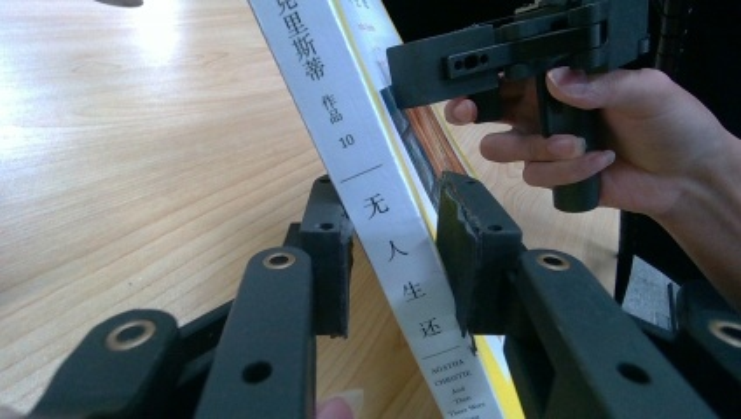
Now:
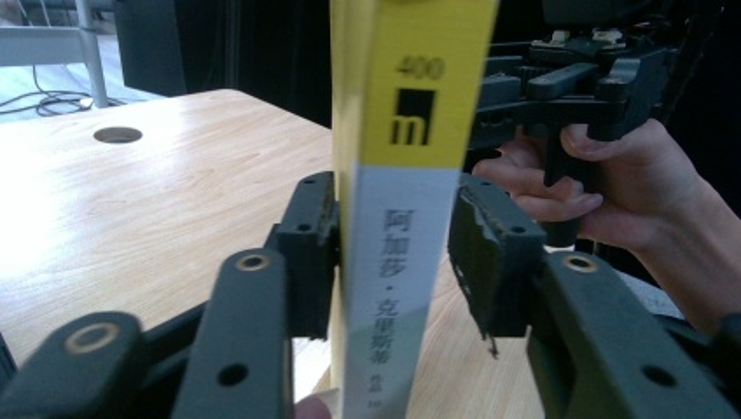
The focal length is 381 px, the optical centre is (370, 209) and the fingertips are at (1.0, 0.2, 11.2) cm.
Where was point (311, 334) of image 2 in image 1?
[574, 65]
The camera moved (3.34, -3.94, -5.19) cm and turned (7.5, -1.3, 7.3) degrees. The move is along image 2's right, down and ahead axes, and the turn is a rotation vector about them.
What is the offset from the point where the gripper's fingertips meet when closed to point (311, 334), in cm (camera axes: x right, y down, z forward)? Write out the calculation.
In image 1: (574, 65)
Lens distortion: small
With the camera's turn undone = (574, 65) rotated by (-7.5, 1.3, -7.3) degrees = (560, 94)
Disparity in x = 560 − 311 = 249 px
Pixels from centre = 560 − 370 = 190 px
Depth = (focal length × move right − pixels from centre × move ahead) / disparity = (381 × 3.34 − 190 × (-5.19)) / 249 = (1272.54 − (-986.1)) / 249 = 2258.64 / 249 = 9.1 cm
Right of the camera = (x − centre x) × depth / focal length = (311 − 370) × 9.1 / 381 = -1.4 cm
Down from the camera = (y − centre y) × depth / focal length = (334 − 209) × 9.1 / 381 = 3.0 cm
From the fingertips = (right, down, depth) − fingertips = (-1.4, 3.0, 9.1) − (1.0, 0.2, 11.2) = (-2.4, 2.8, -2.1) cm
If I closed now, would that point be between the fingertips? no
